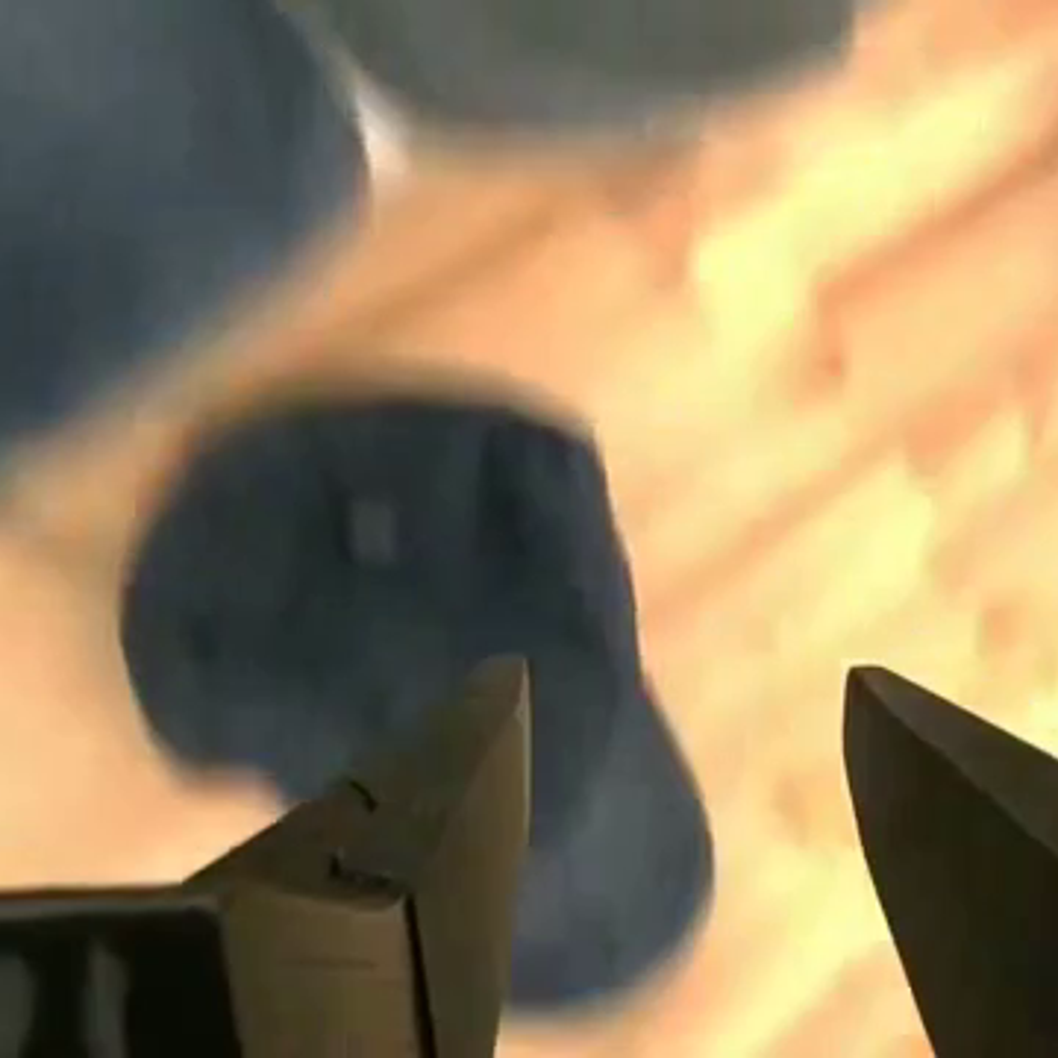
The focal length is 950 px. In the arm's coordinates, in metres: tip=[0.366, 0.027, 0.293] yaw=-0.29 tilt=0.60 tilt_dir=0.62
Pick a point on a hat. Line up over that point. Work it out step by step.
Hat: at (386, 633)
Spot straight below the gripper: (367, 665)
Error right in the image ~ 0.008 m
Error up in the image ~ 0.012 m
Image right, in the arm's axes = (cos(yaw), sin(yaw)) = (cos(-0.29), sin(-0.29)) = (0.958, -0.286)
Image up, in the arm's axes = (-sin(yaw), cos(yaw)) = (0.286, 0.958)
Move = error right * image right + error up * image up = 0.008 * (0.958, -0.286) + 0.012 * (0.286, 0.958) = (0.011, 0.009) m
Goal = tip + move = (0.366, 0.027) + (0.011, 0.009) = (0.377, 0.036) m
Distance to move = sqrt(0.011**2 + 0.009**2) = 0.014 m
Lined up before moving (within 0.02 m)? 0.014 < 0.02, so yes
